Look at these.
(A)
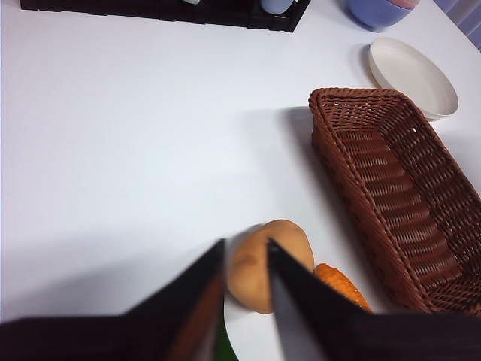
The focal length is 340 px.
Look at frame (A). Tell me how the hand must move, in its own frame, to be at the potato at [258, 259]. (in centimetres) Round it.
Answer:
That's 1cm right, 9cm down and 13cm forward.
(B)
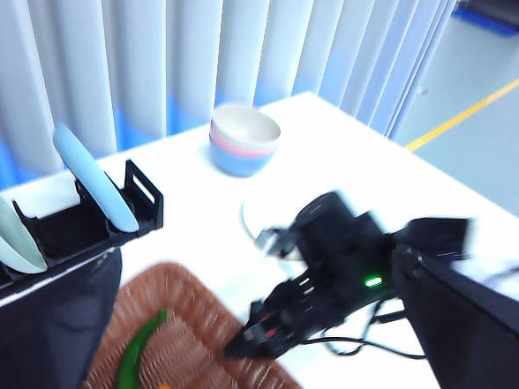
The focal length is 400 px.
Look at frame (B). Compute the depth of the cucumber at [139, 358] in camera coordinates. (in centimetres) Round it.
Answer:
That's 8cm.
